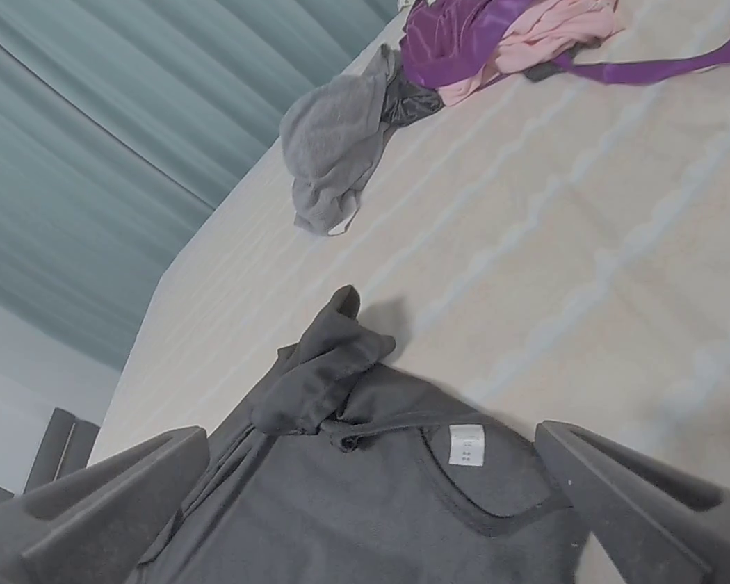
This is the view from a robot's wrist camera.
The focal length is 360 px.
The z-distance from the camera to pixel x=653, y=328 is 150 millimeters.
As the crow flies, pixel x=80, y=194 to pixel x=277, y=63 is 1201 millimeters.
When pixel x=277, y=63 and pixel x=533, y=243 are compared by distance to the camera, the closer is pixel x=533, y=243.
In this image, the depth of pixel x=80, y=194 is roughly 1497 millimeters.
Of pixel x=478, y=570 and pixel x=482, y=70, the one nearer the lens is pixel x=478, y=570.
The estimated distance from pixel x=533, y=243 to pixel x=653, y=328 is 100 millimeters.
